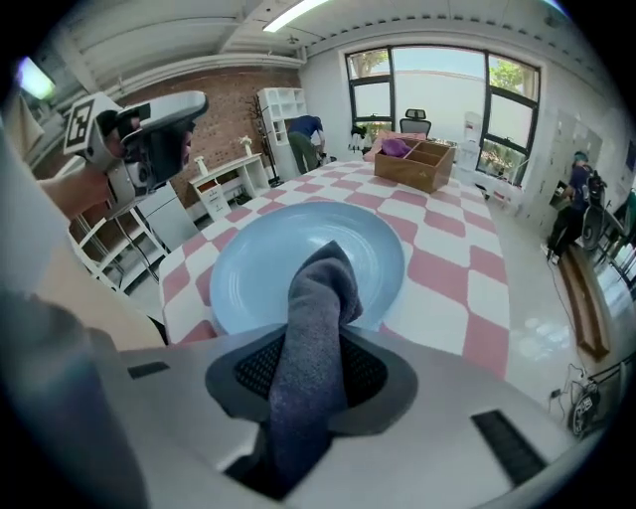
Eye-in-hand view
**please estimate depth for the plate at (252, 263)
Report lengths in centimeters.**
22.2

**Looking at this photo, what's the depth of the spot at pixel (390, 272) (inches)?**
6.5

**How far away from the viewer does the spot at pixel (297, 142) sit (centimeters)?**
207.9

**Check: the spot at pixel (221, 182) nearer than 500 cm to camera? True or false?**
true

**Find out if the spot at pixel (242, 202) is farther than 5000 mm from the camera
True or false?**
false

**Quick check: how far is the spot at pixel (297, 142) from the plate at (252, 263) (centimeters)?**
256.1

